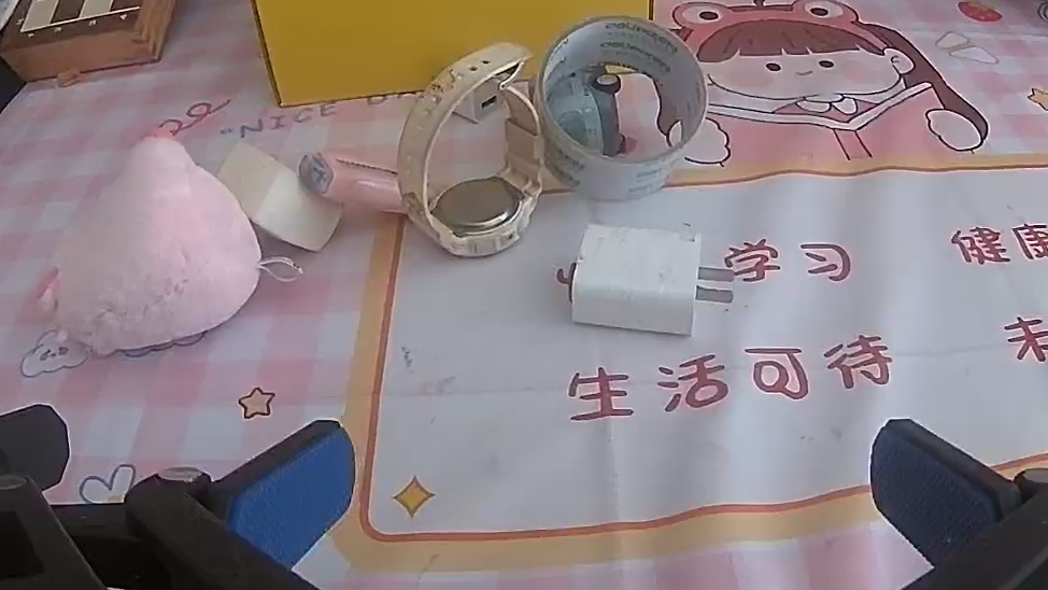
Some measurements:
If something is placed just left of the cream watch in the picture, is it on the side of the cream watch that faces the pink plush toy? Answer in JSON. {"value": "yes"}
Sweeping the gripper from the image's right edge toward its left edge, which object does it meet first, the pink plush toy or the cream watch? Answer in JSON. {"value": "the cream watch"}
Looking from the bottom of the picture upward, is the cream watch seen later than the pink plush toy? Answer in JSON. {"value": "yes"}
If I tell someone to run a cable straight from the camera to one object, which needs more cable, the cream watch or the pink plush toy? Answer in JSON. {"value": "the cream watch"}
